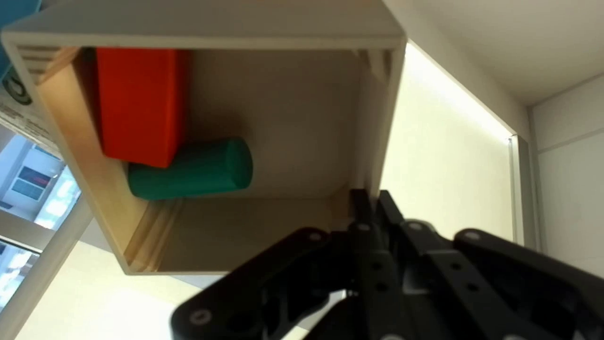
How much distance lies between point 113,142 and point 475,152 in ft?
4.876

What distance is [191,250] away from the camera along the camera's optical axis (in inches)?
8.10

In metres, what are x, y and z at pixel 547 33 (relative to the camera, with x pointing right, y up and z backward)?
(0.958, 0.543, -1.368)

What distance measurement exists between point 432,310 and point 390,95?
72mm

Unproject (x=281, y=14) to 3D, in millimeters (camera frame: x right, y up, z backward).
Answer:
(-9, 58, -129)

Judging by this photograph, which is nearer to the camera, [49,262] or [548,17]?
[49,262]

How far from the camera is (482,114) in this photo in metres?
1.523

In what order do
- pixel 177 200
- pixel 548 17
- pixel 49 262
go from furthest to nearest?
pixel 548 17 > pixel 49 262 > pixel 177 200

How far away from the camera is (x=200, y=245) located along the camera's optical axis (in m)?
0.209

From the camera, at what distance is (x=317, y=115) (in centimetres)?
20.7

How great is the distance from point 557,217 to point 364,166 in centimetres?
163.7

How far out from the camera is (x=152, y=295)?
73.5 cm

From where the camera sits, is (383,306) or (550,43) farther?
(550,43)

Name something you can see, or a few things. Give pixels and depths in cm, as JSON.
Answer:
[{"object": "red block", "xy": [135, 106], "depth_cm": 15.8}, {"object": "green cylinder", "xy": [194, 170], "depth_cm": 18.4}, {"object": "open box", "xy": [212, 21], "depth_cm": 12.1}]

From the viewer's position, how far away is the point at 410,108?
127.3 centimetres

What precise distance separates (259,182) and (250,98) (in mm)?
61

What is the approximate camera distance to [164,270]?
0.638 feet

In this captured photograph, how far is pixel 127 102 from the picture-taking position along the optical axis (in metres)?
0.157
